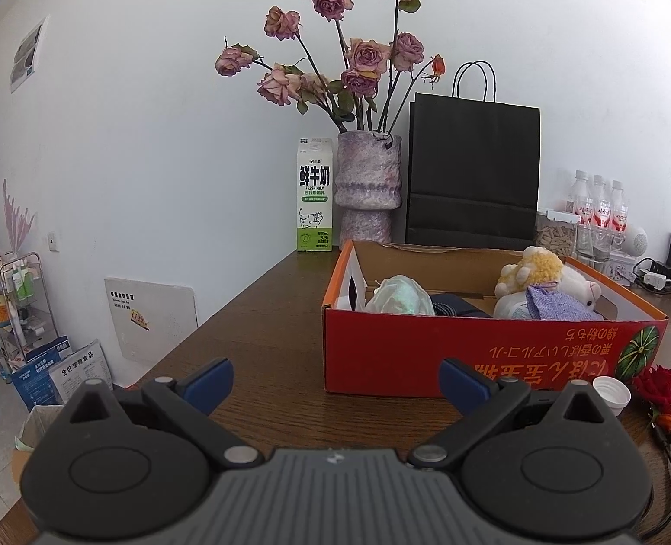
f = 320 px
the spot at (284, 472) range from camera	5 cm
which farther the spot at (594, 255) vs the spot at (87, 260)	The spot at (87, 260)
the spot at (585, 375)-to-spot at (552, 154) depth gap	38 cm
the spot at (92, 248) depth	93 cm
viewer distance to the spot at (105, 136)	79 cm
